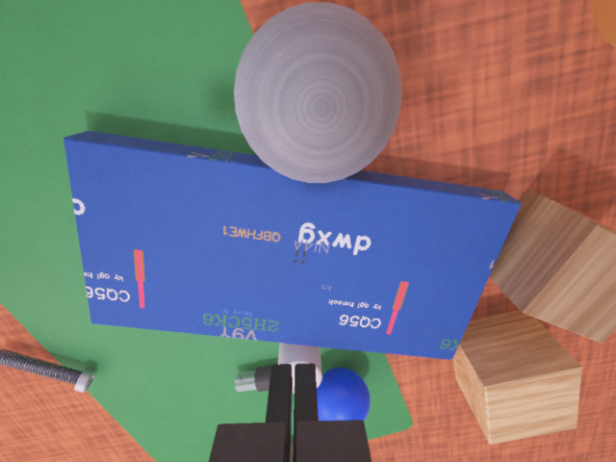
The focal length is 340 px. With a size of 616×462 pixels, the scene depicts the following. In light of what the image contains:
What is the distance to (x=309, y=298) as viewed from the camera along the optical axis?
197 millimetres

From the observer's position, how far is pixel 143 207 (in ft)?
0.56

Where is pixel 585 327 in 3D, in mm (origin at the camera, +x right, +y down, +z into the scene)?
(140, 49, 171)

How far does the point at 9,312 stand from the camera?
0.735 feet

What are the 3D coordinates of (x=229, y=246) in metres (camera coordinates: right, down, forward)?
(-0.042, 0.009, 0.181)

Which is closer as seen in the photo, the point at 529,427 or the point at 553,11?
the point at 553,11

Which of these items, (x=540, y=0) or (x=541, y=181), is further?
(x=541, y=181)

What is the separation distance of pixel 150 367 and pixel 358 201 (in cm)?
19.5

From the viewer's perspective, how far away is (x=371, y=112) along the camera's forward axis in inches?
4.48

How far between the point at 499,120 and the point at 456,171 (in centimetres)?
3.2

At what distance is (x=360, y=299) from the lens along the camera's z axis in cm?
19.8

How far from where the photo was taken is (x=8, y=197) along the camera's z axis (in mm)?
190

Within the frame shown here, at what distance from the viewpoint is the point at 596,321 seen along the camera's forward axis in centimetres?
16.9

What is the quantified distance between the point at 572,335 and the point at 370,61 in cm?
24.9

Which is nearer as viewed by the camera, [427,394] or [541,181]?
[541,181]

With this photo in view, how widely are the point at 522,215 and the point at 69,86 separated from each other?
24.6cm

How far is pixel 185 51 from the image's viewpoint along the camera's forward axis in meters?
0.16
